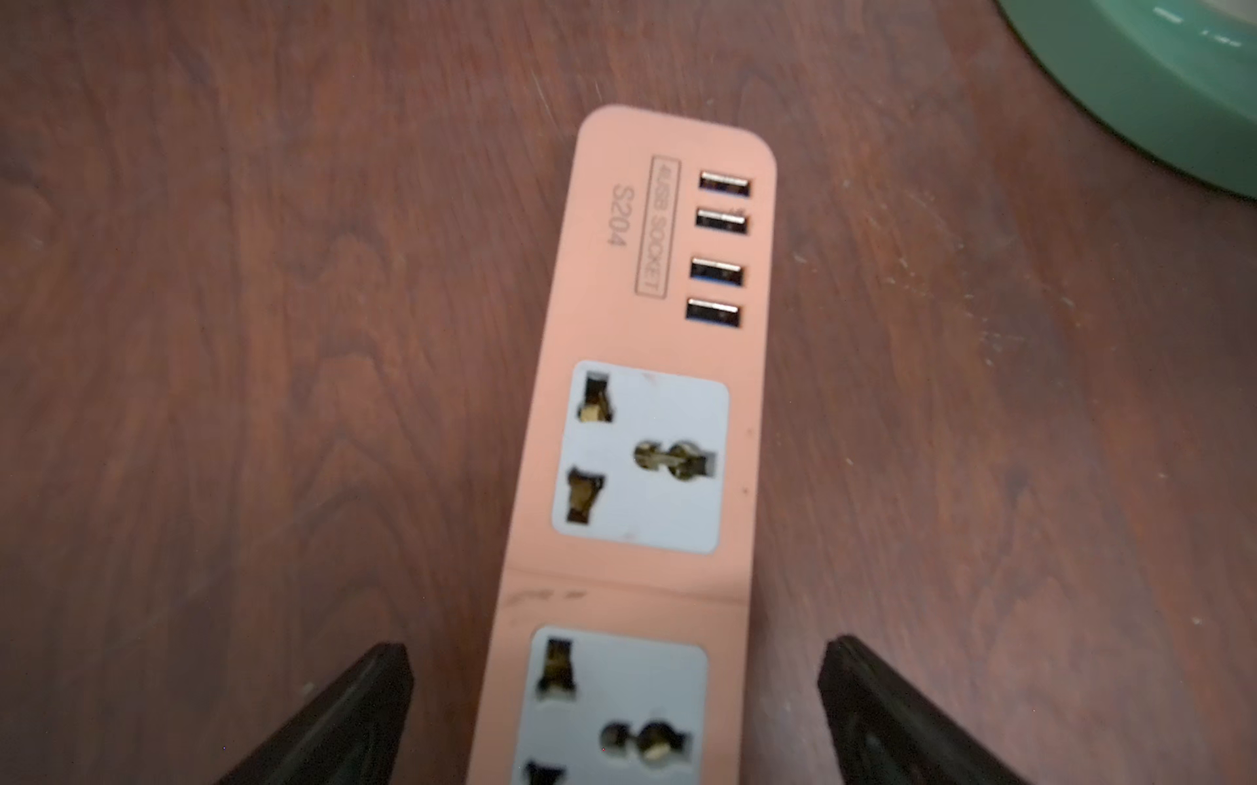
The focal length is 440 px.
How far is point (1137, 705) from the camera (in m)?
0.12
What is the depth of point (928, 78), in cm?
15.4
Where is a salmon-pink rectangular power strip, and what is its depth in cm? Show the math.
Pixel: (617, 647)
Endpoints: (525, 443), (758, 462)
Size in the image = sqrt((758 - 525)^2 + (462 - 443)^2) = 234 px
True size ≈ 4.8 cm
Distance = focal length * true size / size in the image = 440 * 4.8 / 234 = 9.0 cm
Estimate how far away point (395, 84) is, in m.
0.13
